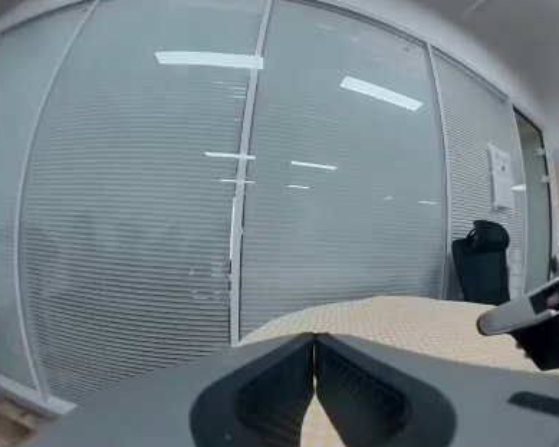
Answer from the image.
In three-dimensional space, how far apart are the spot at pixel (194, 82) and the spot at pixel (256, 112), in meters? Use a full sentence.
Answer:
The vector from the spot at pixel (194, 82) to the spot at pixel (256, 112) has a length of 0.307 m.
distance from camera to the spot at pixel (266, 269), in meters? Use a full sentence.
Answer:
In this image, the depth of the spot at pixel (266, 269) is roughly 0.840 m.
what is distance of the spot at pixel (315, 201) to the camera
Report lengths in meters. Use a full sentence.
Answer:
Measured from the camera, the spot at pixel (315, 201) is 0.882 m away.
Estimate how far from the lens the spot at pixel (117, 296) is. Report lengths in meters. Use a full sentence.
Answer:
The z-distance from the camera to the spot at pixel (117, 296) is 0.742 m.
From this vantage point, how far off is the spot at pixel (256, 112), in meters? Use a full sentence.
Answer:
The spot at pixel (256, 112) sits 0.866 m from the camera.
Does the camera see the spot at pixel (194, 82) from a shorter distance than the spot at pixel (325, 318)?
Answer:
No
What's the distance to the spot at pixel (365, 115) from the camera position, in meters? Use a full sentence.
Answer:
The spot at pixel (365, 115) lies at roughly 0.939 m from the camera.
